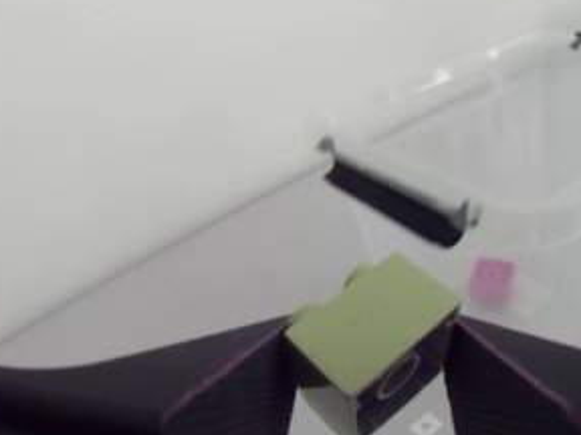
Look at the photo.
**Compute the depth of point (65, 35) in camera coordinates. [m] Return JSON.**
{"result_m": 0.412}

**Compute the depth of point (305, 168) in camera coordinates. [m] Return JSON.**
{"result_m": 0.627}

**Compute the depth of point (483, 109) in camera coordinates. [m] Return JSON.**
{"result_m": 0.352}

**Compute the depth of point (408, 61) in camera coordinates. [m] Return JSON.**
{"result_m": 0.654}

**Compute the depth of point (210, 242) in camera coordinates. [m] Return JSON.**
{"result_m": 0.538}

